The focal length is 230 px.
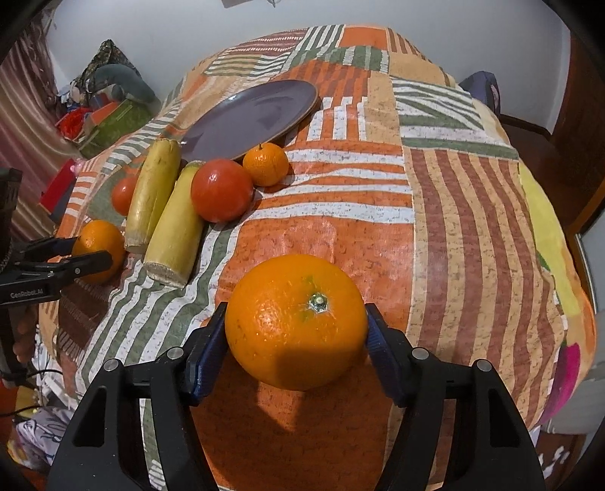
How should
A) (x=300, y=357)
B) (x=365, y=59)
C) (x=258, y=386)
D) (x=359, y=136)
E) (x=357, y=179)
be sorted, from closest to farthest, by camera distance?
(x=300, y=357)
(x=258, y=386)
(x=357, y=179)
(x=359, y=136)
(x=365, y=59)

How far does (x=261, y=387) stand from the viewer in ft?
0.343

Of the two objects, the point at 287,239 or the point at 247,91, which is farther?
the point at 247,91

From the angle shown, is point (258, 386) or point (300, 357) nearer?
point (300, 357)

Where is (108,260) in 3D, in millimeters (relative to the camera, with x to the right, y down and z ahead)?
(-167, 9, 158)

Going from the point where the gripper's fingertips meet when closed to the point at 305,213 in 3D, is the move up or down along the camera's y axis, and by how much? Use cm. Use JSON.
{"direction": "up", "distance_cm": 6.1}

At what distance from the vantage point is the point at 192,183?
15.7 centimetres

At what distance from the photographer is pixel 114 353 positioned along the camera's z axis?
108 millimetres

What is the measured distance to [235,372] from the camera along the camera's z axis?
0.355 feet

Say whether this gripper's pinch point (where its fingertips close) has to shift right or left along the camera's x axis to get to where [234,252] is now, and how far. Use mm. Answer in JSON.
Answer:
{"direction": "left", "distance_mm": 42}

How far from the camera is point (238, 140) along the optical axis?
0.795ft

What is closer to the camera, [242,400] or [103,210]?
[242,400]

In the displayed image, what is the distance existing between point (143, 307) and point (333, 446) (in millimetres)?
146

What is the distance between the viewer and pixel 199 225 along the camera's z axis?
0.543 feet

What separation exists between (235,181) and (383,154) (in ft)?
0.412

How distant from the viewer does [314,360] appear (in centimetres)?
8.4

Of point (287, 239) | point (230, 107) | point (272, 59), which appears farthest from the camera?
point (272, 59)

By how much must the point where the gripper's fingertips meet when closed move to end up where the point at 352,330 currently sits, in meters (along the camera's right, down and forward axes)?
(0.022, -0.003, -0.038)

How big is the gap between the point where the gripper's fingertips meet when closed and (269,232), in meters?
0.056

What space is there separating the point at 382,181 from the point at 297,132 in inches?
4.02

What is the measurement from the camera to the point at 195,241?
159mm

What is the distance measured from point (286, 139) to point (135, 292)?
19.2cm

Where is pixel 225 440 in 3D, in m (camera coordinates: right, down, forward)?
(-0.037, 0.099, 0.088)

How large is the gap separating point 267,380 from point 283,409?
2.7cm

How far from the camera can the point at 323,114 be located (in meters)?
0.213

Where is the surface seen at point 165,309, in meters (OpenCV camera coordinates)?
(-0.083, 0.038, 0.128)

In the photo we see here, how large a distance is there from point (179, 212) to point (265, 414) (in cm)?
14.6
